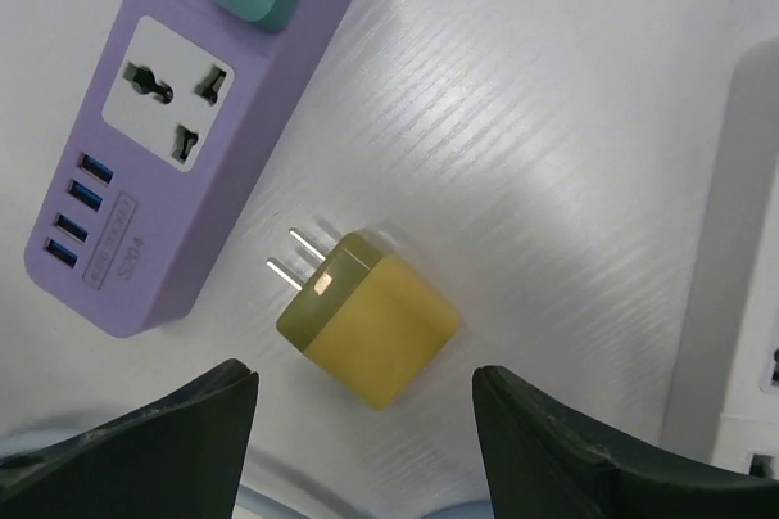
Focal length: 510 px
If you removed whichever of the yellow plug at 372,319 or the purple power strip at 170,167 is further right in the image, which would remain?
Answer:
the purple power strip
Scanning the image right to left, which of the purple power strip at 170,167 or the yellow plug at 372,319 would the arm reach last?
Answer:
the purple power strip
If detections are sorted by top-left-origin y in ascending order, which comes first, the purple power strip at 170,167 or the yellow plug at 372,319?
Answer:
the purple power strip
